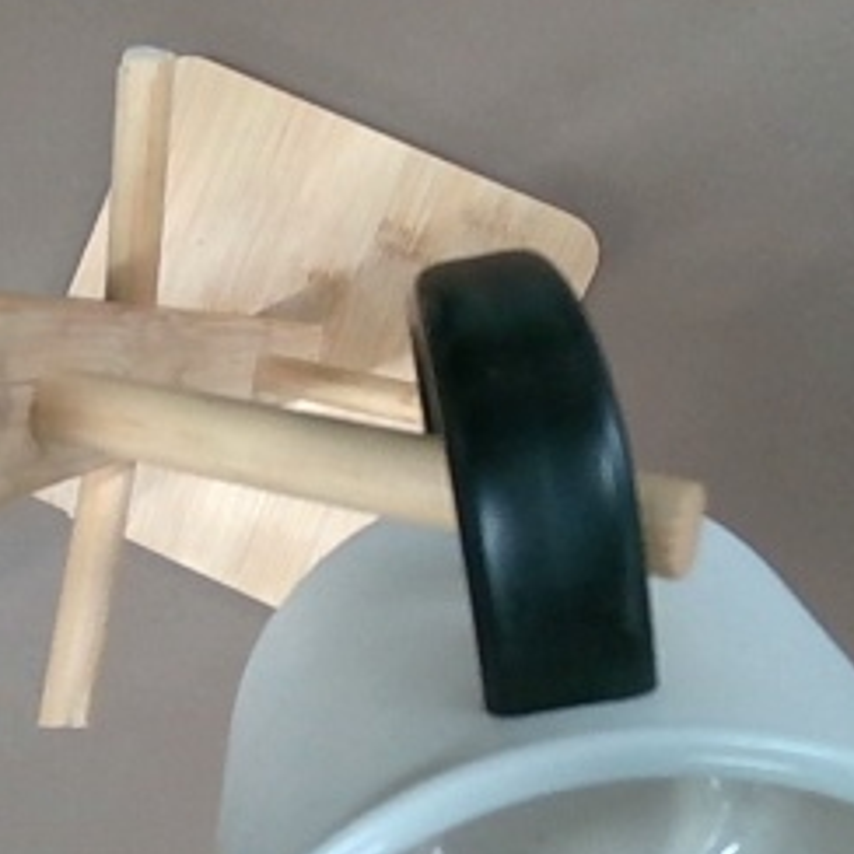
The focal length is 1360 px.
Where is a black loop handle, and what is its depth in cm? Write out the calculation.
Pixel: (512, 372)
Opposite edges: (491, 257), (583, 703)
Span in the image = √((583 − 491)² + (703 − 257)²) = 455 px
Physical span ≈ 4.5 cm
Distance = focal length × physical span / span in the image = 1360 × 4.5 / 455 = 13.5 cm
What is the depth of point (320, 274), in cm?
45.1
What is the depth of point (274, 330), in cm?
35.3
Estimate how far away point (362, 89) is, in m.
0.454
